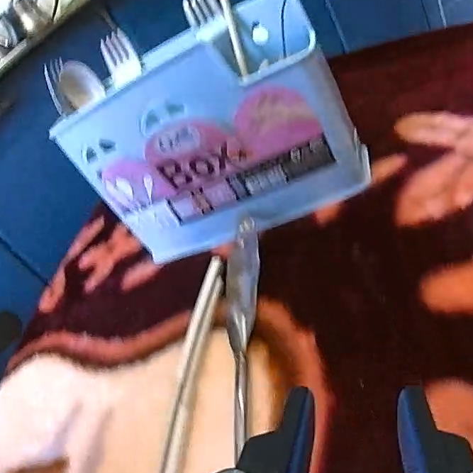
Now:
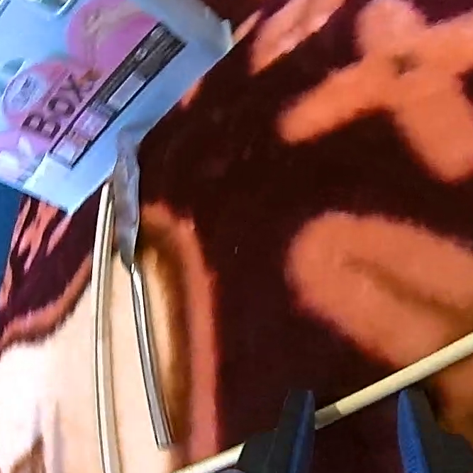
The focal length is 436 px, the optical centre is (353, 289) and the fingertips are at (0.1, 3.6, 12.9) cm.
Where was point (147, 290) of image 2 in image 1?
[250, 381]
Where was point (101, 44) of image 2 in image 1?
[266, 131]
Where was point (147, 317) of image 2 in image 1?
[247, 408]
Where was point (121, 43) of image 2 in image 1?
[283, 138]
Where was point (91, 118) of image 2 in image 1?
[223, 190]
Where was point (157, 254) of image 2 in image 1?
[269, 353]
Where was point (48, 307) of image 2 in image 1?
[113, 341]
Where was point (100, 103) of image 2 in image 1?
[237, 180]
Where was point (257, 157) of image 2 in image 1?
[393, 308]
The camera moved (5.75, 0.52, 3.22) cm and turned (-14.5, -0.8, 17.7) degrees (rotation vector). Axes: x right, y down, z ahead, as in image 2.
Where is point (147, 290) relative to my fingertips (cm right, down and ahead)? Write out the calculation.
Match in image 1: (250, 381)
Lens distortion: too large to triangulate
Depth by eye ≈ 19.3 cm
Right of the camera ≈ -9.9 cm
Down from the camera ≈ 0.0 cm
From the fingertips = (right, down, depth) − fingertips = (-9.9, 0.0, 19.3) − (0.1, 3.6, 12.9) = (-10.0, -3.6, 6.4) cm
Would the fingertips close on that exact spot? no
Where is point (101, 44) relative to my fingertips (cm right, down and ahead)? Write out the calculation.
Match in image 1: (266, 131)
Lens distortion: too large to triangulate
Depth by eye ≈ 18.9 cm
Right of the camera ≈ -14.4 cm
Down from the camera ≈ -14.0 cm
From the fingertips = (right, down, depth) − fingertips = (-14.4, -14.0, 18.9) − (0.1, 3.6, 12.9) = (-14.5, -17.6, 6.0) cm
Would the fingertips close on that exact spot? no
